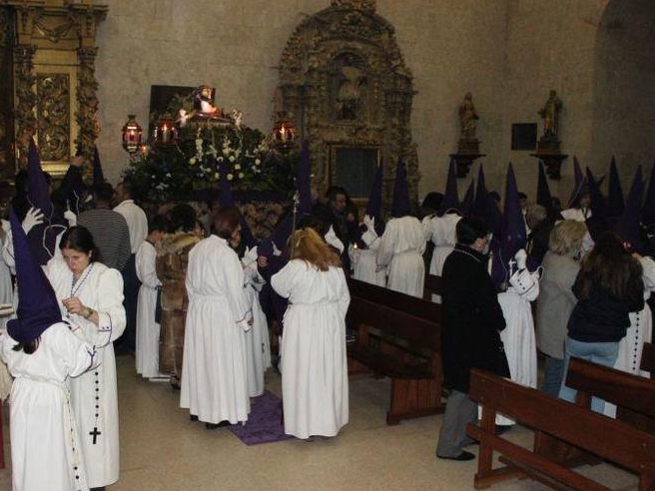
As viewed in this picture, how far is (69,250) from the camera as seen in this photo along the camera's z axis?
4.68 m

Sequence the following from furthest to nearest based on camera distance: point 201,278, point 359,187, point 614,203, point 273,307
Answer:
point 359,187 → point 614,203 → point 273,307 → point 201,278

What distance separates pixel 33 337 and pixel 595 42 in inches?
567

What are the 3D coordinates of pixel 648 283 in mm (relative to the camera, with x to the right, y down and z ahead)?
(2713, 326, 6567)

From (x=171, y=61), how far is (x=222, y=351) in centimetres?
881

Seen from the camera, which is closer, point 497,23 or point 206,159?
point 206,159

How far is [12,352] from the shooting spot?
13.6ft

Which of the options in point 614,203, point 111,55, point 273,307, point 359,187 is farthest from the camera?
point 359,187

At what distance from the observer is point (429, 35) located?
1670 centimetres

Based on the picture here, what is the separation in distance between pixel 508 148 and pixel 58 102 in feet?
33.4

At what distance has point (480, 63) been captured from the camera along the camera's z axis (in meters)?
17.4

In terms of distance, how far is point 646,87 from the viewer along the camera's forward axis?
1669 centimetres

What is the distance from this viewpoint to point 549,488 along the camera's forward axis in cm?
572

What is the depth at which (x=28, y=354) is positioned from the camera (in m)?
4.08

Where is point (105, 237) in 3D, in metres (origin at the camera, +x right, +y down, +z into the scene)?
(-2.40, -0.09, 8.05)

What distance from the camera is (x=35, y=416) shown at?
4.15 metres

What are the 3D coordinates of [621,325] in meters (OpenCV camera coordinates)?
(2.25, 0.62, 5.95)

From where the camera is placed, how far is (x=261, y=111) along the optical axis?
14866 mm

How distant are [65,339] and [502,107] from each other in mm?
15304

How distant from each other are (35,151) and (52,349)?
2.50 meters

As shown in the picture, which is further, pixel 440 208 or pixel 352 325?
pixel 440 208

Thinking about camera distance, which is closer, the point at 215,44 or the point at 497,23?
the point at 215,44

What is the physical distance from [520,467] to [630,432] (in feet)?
4.09
